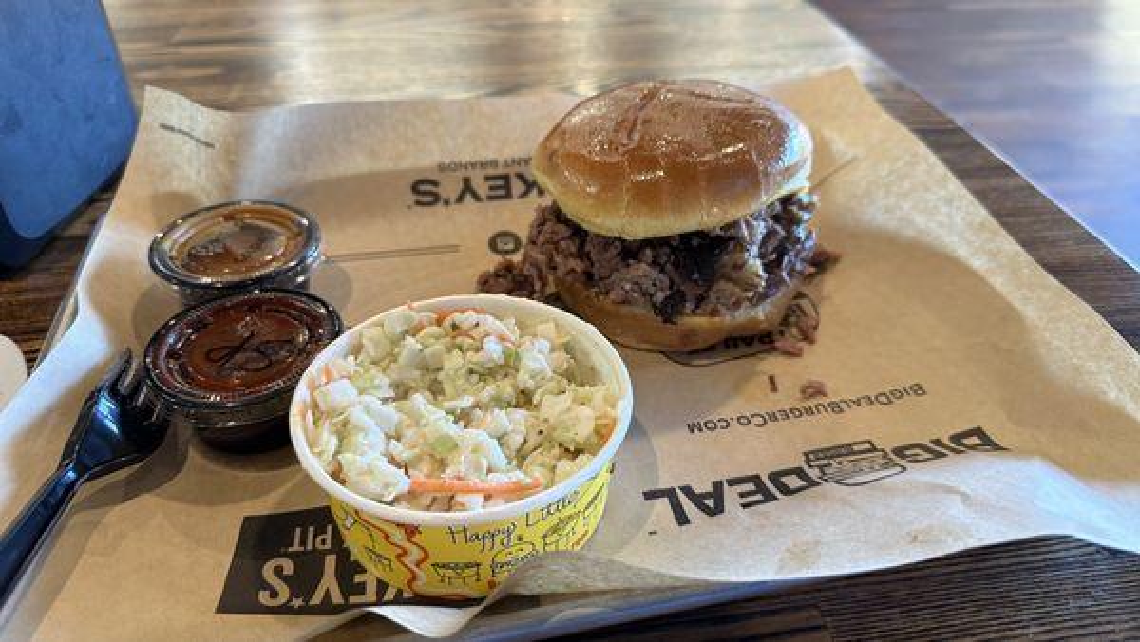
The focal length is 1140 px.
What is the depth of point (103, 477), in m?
0.377
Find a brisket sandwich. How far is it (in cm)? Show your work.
Location: (669, 213)
Opposite edges: (479, 278), (806, 179)
Apparent size = √((806 − 479)² + (278 − 179)²) = 342 px
True size ≈ 13.1 cm
Distance = focal length × true size / apparent size = 1140 × 13.1 / 342 = 43.7 cm
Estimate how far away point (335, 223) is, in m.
0.509
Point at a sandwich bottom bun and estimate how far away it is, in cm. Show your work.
Location: (679, 331)
Opposite edges: (563, 301), (779, 321)
Apparent size = √((779 − 563)² + (321 − 301)²) = 217 px
True size ≈ 8.4 cm
Distance = focal length × true size / apparent size = 1140 × 8.4 / 217 = 44.1 cm
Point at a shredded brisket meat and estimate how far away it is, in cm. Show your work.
Location: (665, 261)
Opposite edges: (479, 280), (814, 249)
Apparent size = √((814 − 479)² + (280 − 249)²) = 336 px
True size ≈ 12.9 cm
Distance = focal length × true size / apparent size = 1140 × 12.9 / 336 = 43.8 cm
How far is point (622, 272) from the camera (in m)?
0.434
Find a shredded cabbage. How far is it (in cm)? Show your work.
Location: (458, 411)
Opposite edges: (314, 418), (614, 403)
Apparent size = √((614 − 314)² + (418 − 403)²) = 300 px
True size ≈ 9.3 cm
Distance = focal length × true size / apparent size = 1140 × 9.3 / 300 = 35.3 cm
